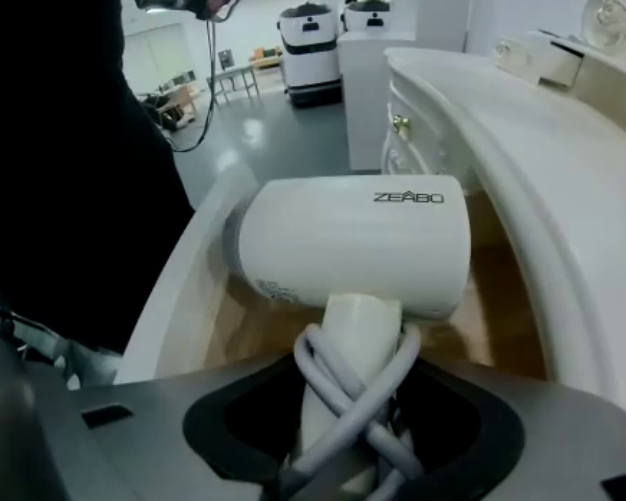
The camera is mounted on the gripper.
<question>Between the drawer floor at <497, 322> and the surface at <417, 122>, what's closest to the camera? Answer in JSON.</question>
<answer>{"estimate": "drawer floor at <497, 322>"}</answer>
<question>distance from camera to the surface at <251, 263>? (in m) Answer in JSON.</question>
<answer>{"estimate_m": 0.11}</answer>
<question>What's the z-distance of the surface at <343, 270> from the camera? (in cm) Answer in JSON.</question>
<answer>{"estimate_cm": 10}</answer>
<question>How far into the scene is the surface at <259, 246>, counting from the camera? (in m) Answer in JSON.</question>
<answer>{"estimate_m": 0.11}</answer>
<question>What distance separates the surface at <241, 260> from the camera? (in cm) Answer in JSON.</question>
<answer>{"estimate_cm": 11}</answer>
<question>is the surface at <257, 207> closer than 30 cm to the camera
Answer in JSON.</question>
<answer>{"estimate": true}</answer>
